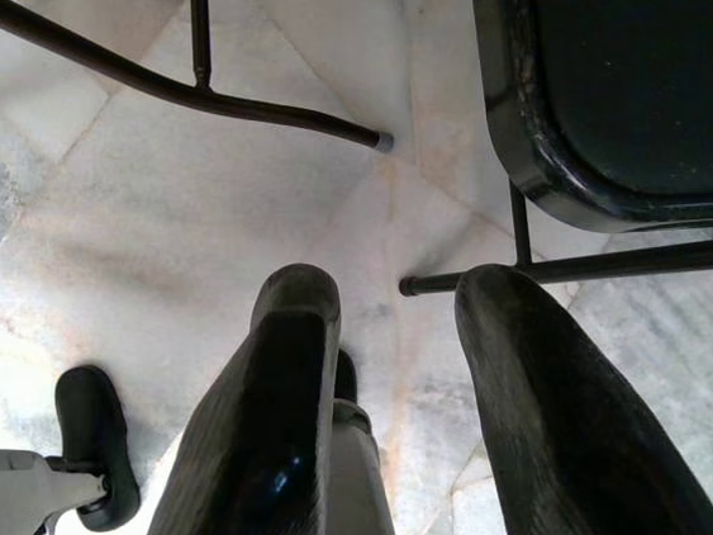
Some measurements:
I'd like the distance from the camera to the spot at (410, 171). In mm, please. Its depth is about 653 millimetres.
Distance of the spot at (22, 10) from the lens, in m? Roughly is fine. 0.33 metres, roughly.
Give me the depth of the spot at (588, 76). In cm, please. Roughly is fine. 23 centimetres or so.
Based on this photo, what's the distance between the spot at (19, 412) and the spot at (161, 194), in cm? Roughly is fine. The distance is about 31 centimetres.
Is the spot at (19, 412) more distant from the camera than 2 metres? no
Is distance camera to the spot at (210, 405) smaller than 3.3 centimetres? no
